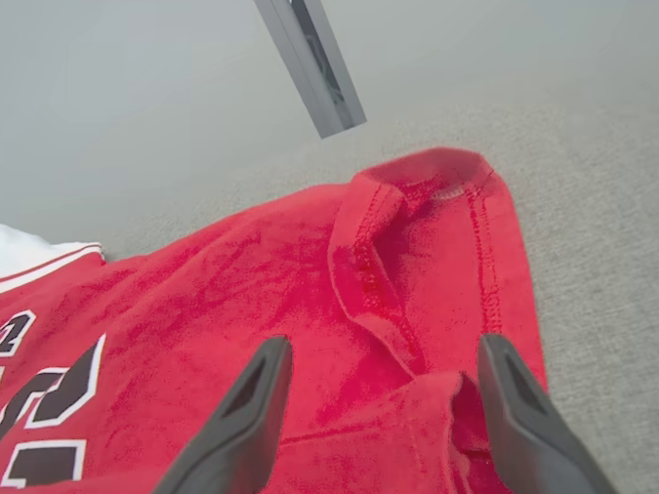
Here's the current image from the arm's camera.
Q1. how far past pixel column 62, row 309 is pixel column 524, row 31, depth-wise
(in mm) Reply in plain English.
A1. Around 362 millimeters deeper.

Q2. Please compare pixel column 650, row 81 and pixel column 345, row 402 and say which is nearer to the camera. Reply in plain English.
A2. Going with pixel column 345, row 402.

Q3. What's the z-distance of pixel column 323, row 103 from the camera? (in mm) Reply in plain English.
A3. I'd estimate 672 millimeters.

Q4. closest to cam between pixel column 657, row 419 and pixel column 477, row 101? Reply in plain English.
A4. Pixel column 657, row 419 sits closer.

